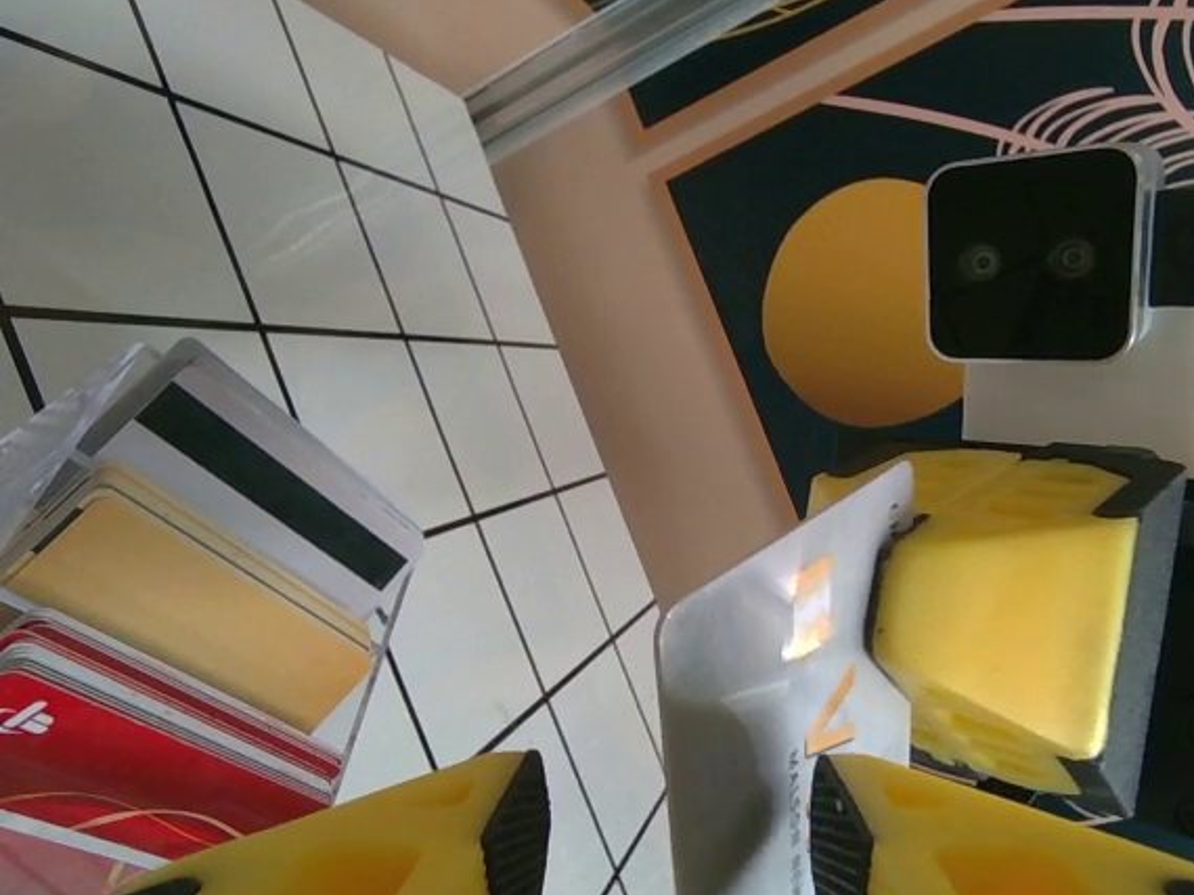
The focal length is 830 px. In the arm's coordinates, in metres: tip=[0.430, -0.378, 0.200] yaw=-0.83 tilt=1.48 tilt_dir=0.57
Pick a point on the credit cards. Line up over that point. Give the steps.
Credit cards: at (189, 610)
Where the gripper would land: (678, 791)
Error right in the image ≈ -0.002 m
Error up in the image ≈ 0.085 m
Image right, in the arm's axes = (cos(yaw), sin(yaw)) = (cos(-0.83), sin(-0.83)) = (0.675, -0.738)
Image up, in the arm's axes = (-sin(yaw), cos(yaw)) = (0.738, 0.675)
Move = error right × image right + error up × image up = -0.002 × (0.675, -0.738) + 0.085 × (0.738, 0.675) = (0.061, 0.059) m
Target = tip + move = (0.430, -0.378) + (0.061, 0.059) = (0.491, -0.319) m
Length of the move = √(0.061² + 0.059²) = 0.085 m
Lined up before moving (within 0.02 m)? 0.085 ≥ 0.02, so no
